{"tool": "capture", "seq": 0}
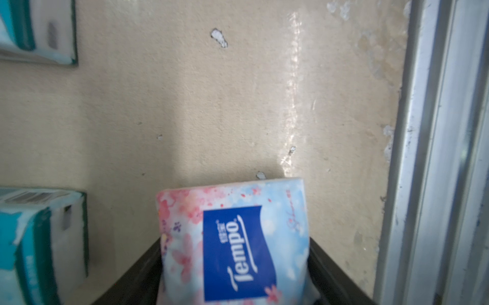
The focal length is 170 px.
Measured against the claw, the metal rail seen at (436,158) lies right.
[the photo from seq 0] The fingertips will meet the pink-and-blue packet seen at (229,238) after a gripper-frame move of 3 mm to the left, 28 mm up and 17 mm back.
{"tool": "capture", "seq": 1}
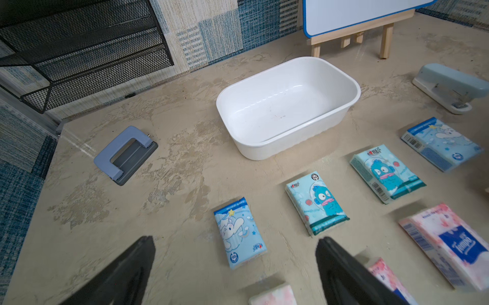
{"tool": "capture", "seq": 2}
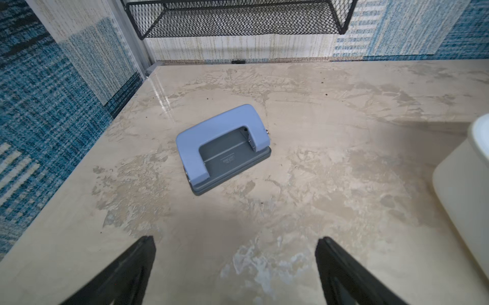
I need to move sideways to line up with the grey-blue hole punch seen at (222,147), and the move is 18 mm to the left.
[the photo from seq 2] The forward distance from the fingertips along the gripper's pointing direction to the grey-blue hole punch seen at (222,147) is 126 mm.
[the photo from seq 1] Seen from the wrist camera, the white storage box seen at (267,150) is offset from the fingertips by 51 mm to the right.
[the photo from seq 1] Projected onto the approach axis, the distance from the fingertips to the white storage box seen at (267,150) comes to 189 mm.
